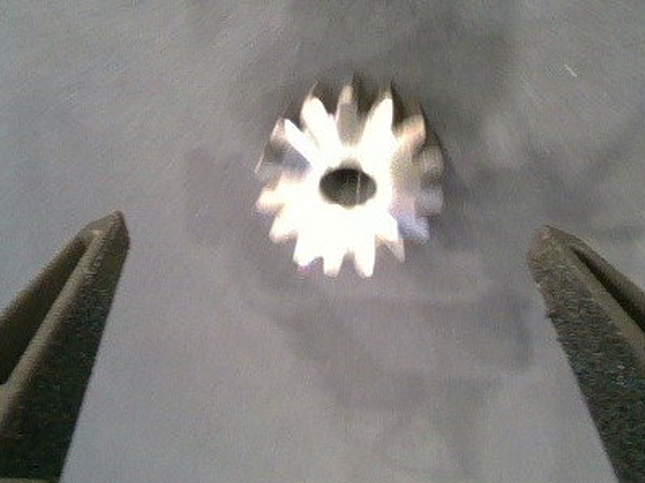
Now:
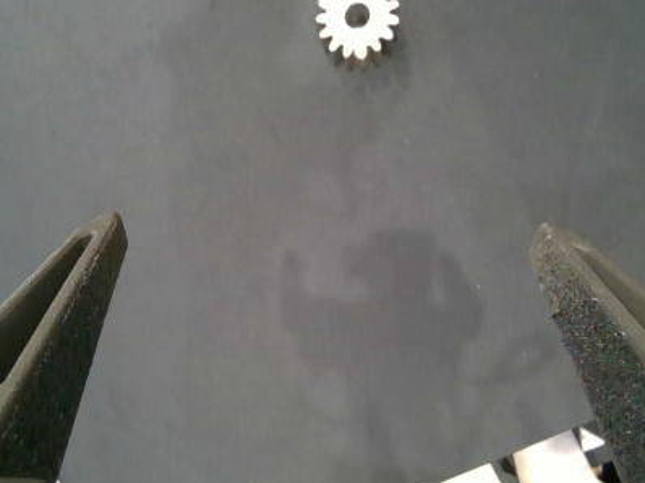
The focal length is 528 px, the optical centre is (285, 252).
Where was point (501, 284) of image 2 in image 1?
out of view
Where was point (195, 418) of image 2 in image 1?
out of view
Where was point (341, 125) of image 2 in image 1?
[336, 308]
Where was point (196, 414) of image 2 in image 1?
out of view
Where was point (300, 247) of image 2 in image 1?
[293, 455]
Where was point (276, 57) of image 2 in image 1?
[199, 202]
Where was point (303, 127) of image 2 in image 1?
[271, 310]
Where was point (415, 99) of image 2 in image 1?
[471, 266]
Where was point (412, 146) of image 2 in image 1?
[464, 336]
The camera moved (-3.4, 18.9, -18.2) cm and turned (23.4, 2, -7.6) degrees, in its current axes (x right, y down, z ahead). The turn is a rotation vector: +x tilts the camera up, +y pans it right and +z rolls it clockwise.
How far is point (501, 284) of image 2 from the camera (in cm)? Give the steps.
Same point in image 1: out of view, so can't triangulate
Depth ≈ 35.2 cm
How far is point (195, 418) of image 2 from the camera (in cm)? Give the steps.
Same point in image 1: out of view, so can't triangulate
Depth ≈ 39.3 cm
